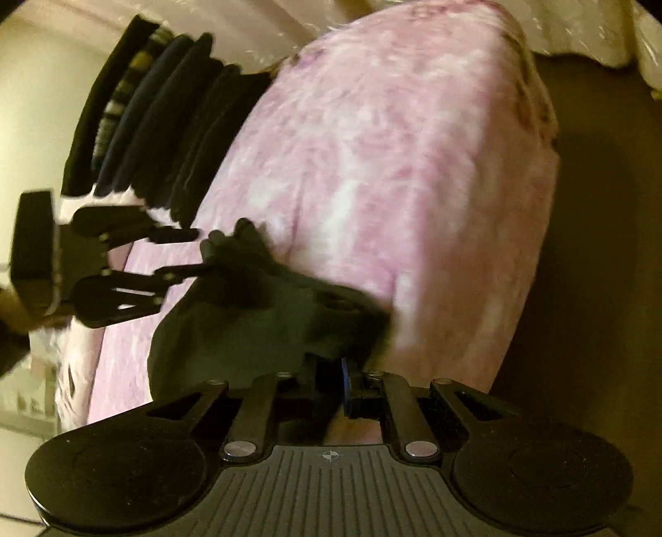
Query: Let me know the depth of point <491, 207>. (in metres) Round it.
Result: Looks like 0.23 m.
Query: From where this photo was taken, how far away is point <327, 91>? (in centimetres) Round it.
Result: I'd estimate 35 cm.
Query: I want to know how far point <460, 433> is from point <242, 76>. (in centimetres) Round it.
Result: The distance is about 62 cm.
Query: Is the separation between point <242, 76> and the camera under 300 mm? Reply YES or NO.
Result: NO.
